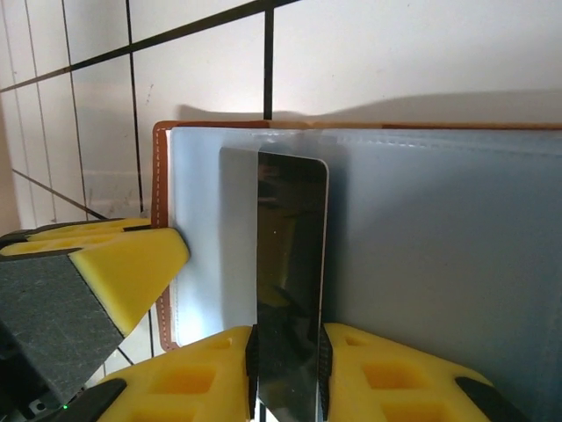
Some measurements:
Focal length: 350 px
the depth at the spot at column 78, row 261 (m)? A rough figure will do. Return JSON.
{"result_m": 0.11}
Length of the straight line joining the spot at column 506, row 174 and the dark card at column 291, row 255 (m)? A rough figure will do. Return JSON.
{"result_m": 0.05}
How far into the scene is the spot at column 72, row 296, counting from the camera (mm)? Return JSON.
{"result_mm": 116}
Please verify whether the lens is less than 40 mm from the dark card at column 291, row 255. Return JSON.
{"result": false}
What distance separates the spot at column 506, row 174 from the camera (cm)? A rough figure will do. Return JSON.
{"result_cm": 6}
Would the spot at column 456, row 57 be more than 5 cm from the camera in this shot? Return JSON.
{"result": true}
